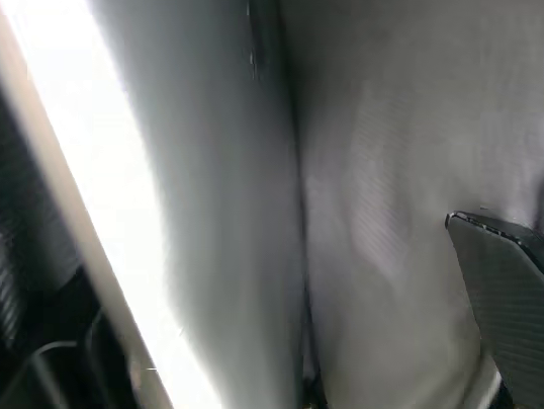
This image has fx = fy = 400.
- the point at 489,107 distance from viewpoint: 3.6 in.
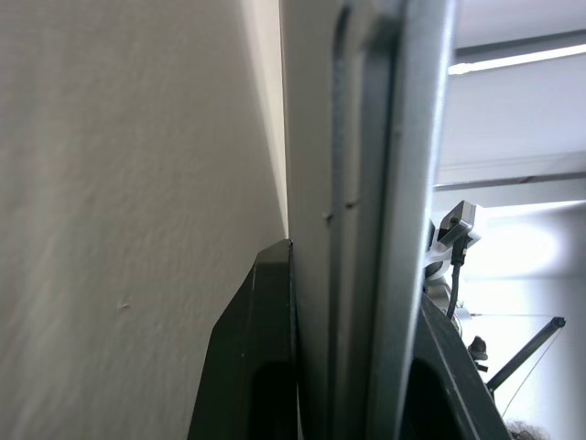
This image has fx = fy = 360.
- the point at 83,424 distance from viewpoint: 2.9 in.
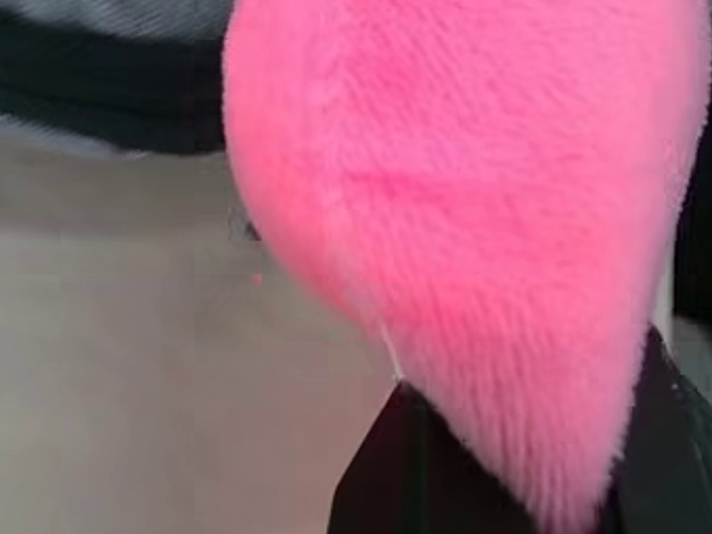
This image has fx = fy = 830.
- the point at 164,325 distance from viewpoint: 5.4 in.
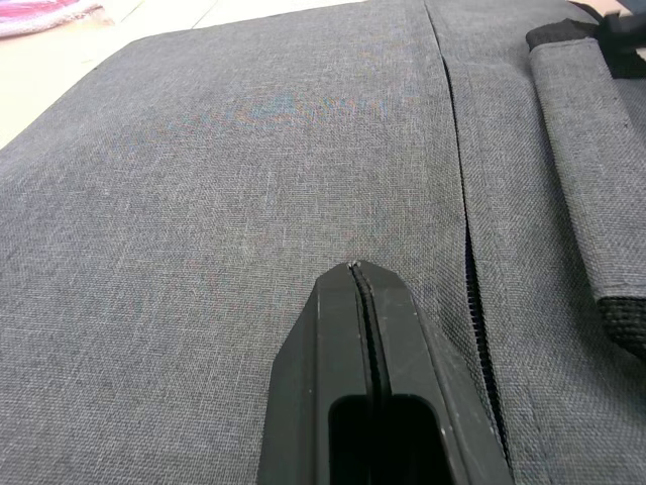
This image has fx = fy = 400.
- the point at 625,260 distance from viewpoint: 3.2 in.
